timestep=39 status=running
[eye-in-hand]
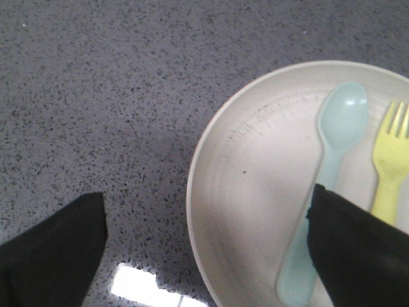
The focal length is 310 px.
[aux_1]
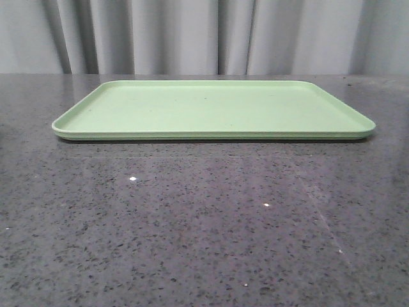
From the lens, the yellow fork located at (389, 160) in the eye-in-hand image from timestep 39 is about 22.4cm away.
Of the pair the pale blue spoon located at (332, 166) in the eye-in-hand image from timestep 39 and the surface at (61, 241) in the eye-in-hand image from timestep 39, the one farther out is the pale blue spoon located at (332, 166) in the eye-in-hand image from timestep 39.
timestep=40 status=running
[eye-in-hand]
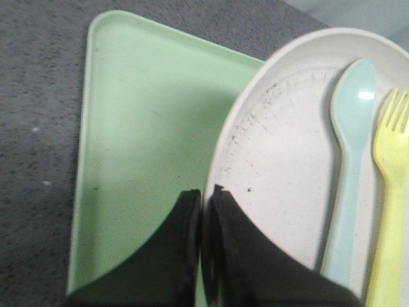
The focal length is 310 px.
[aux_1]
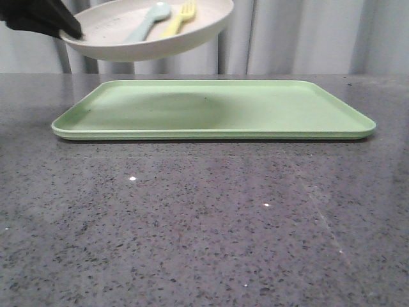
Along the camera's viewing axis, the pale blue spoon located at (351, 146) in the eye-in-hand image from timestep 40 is 18.0cm out.
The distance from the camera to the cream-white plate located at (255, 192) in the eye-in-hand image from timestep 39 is 23.0cm.
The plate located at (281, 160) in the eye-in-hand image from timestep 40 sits 15.8cm from the camera.
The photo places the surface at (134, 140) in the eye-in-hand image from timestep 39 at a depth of 24.9cm.
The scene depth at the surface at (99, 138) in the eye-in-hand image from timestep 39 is 25.0cm.
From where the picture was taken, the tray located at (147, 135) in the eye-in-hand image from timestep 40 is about 25.0cm away.
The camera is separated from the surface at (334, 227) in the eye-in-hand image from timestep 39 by 9.6cm.
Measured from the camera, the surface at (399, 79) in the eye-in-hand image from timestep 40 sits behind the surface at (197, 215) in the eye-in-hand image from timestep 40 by 9.4cm.
